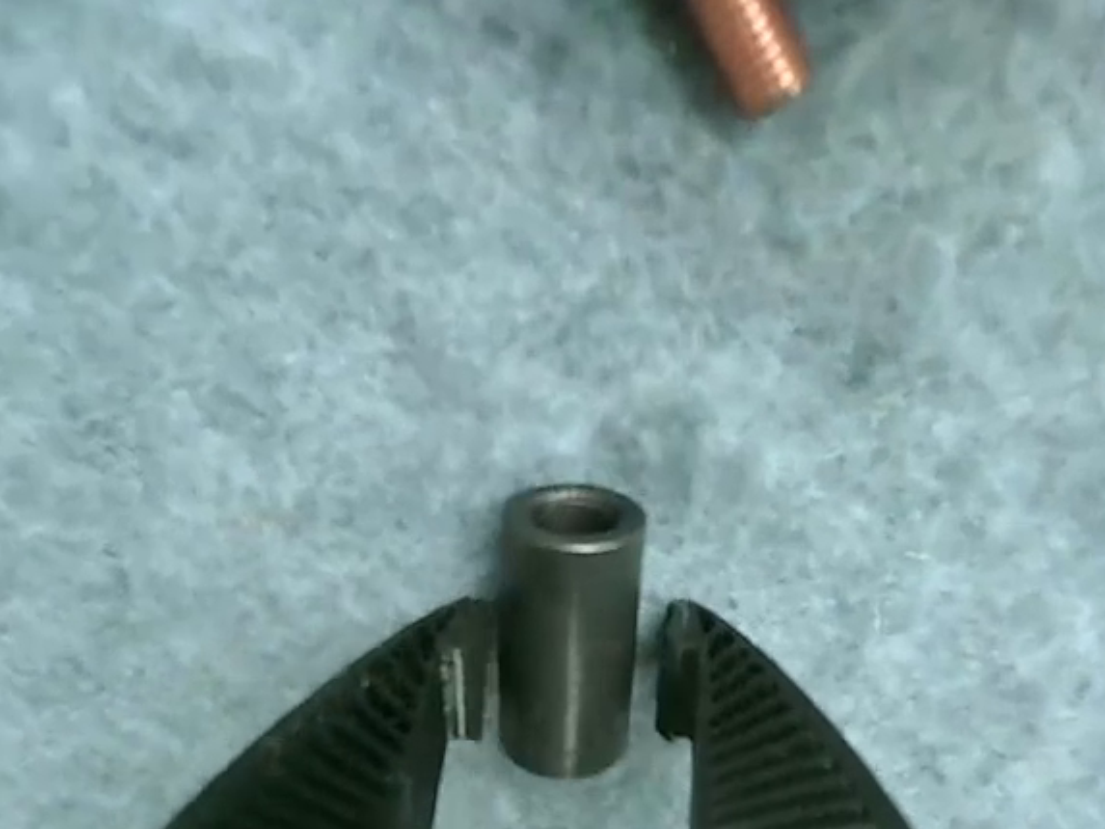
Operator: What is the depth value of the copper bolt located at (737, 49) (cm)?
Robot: 8.8 cm
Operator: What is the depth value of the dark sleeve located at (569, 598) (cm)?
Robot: 10.1 cm
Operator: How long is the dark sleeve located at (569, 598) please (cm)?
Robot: 3.8 cm
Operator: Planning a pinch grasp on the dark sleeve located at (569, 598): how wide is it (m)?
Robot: 0.017 m
